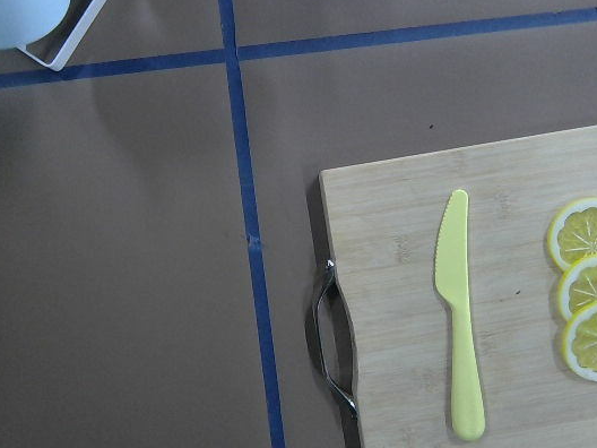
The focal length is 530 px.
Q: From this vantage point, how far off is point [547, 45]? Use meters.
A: 0.380 meters
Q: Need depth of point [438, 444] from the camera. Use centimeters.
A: 37.7 centimeters
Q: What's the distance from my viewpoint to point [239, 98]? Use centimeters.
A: 37.6 centimeters
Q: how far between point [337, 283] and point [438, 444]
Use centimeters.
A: 13.5 centimeters
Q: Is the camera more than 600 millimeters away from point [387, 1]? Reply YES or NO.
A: NO
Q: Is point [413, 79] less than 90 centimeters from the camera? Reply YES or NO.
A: YES
